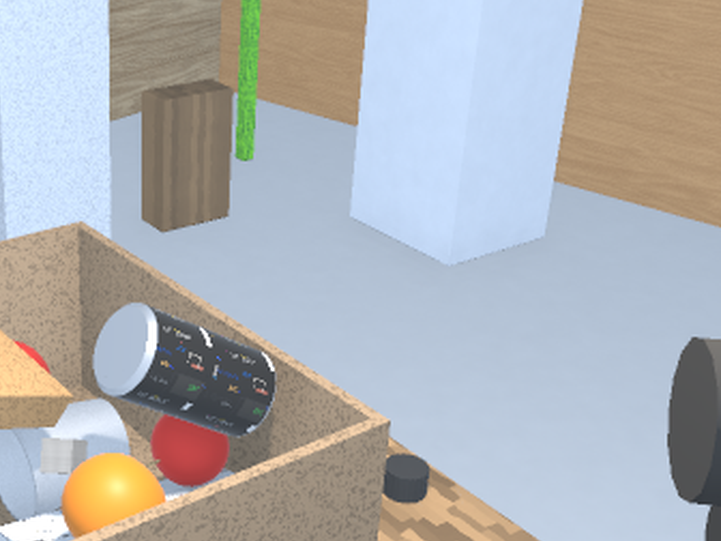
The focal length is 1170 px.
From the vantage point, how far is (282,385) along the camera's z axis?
0.858 m

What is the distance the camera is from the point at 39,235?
1.011 m

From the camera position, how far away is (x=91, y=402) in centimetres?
93.8

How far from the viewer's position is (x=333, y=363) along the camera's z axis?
113.78 inches

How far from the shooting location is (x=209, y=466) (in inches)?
33.75

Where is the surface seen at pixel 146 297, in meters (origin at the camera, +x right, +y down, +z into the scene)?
(-0.179, 0.023, 0.973)

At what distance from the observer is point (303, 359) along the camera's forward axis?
2.895 m

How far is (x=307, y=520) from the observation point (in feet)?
2.527

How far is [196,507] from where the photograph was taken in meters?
0.691

